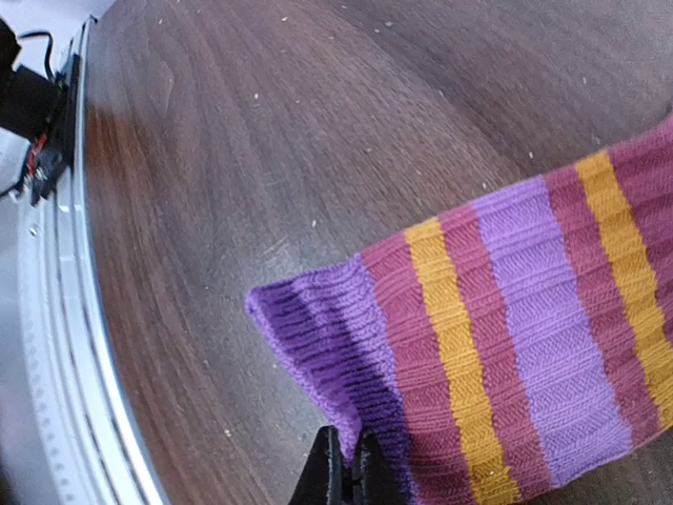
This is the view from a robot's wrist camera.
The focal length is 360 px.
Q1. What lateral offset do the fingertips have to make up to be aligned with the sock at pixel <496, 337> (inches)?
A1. right 1.5

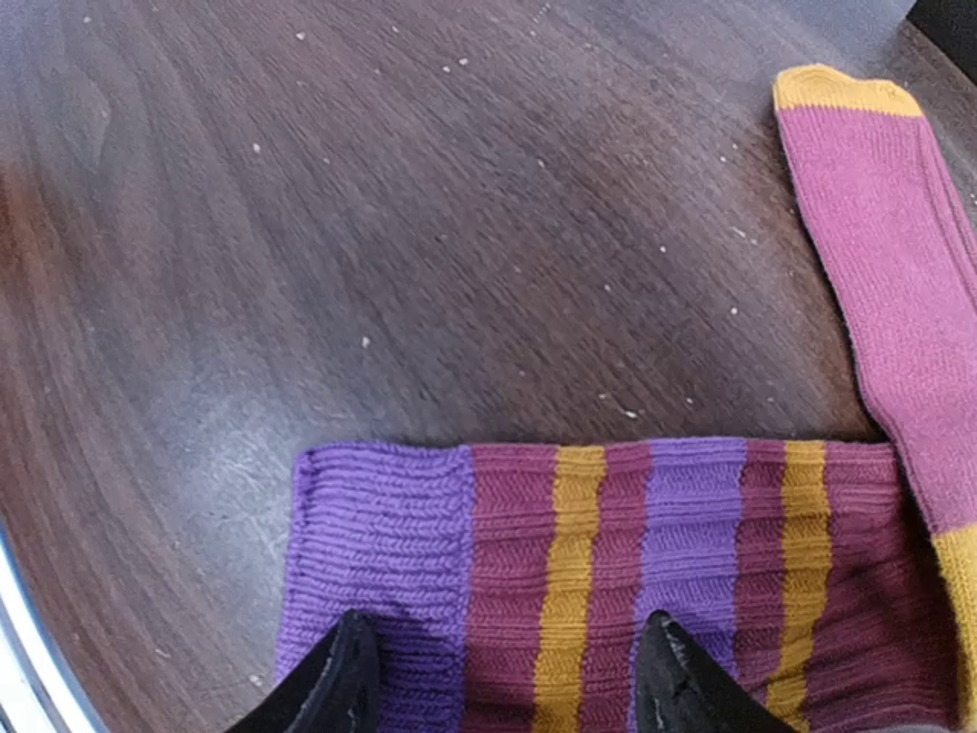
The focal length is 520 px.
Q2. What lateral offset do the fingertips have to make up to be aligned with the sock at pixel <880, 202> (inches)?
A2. right 3.9

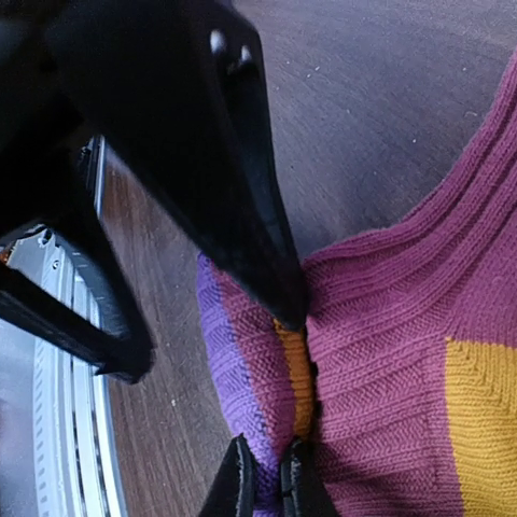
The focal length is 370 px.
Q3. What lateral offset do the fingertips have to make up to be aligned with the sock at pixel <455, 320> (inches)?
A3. right 1.7

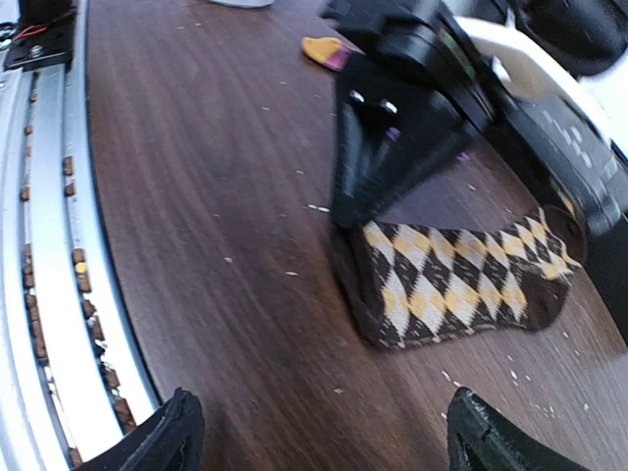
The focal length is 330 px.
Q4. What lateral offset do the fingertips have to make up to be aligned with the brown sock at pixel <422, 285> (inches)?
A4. right 2.3

